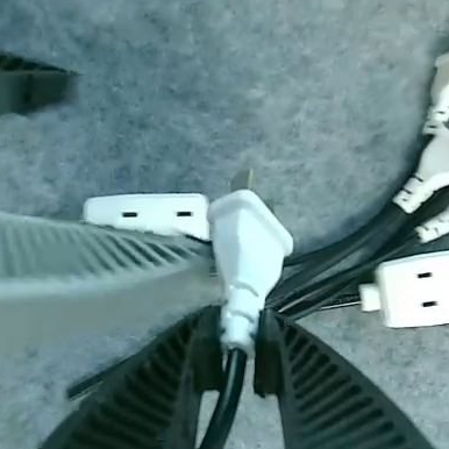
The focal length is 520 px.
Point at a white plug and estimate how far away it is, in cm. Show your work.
Position in the image: (246, 246)
Endpoints: (217, 273), (281, 267)
Apparent size = sqrt((281 - 217)^2 + (273 - 267)^2) = 64 px
Physical size: about 1.8 cm
Depth = focal length * physical size / apparent size = 520 * 1.8 / 64 = 14.6 cm
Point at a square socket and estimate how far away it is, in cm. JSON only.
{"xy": [440, 286], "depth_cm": 21.9}
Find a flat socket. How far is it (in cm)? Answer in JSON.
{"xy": [147, 213], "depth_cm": 21.9}
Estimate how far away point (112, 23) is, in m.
0.250
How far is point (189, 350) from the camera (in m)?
0.111
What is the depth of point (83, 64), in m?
0.247
